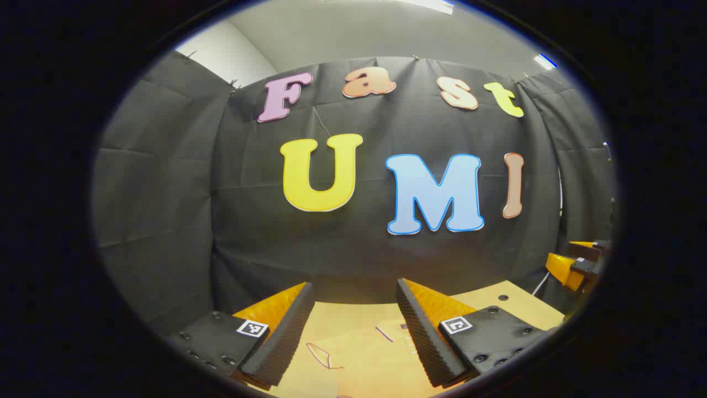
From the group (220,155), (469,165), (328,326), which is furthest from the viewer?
(220,155)

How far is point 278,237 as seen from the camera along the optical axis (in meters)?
0.69

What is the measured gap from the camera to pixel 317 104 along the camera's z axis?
0.70 m

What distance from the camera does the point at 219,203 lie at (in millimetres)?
711

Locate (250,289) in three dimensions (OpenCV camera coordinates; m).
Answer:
(-0.532, 0.510, 0.696)

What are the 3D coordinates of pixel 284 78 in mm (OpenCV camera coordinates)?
(-404, -827, 724)

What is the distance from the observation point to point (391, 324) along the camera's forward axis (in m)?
0.48

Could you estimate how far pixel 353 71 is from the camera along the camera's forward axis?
2.295 feet

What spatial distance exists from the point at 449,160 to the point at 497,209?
340mm

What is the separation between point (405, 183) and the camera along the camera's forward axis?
2.102 feet

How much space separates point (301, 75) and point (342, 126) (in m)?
0.52

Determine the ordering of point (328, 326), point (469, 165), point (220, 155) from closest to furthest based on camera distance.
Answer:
point (328, 326) < point (469, 165) < point (220, 155)

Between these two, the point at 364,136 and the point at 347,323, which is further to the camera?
the point at 364,136

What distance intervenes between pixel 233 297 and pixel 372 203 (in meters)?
0.96

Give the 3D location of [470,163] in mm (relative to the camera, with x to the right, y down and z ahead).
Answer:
(488, -185, 604)

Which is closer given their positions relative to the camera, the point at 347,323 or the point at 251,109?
the point at 347,323

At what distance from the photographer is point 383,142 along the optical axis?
668 mm

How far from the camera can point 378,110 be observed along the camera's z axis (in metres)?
0.67

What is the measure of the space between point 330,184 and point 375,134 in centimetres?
29.7

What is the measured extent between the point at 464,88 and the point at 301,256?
4.095 ft

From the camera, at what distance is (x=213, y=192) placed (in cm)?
71.4

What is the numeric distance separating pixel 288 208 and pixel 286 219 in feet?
0.17
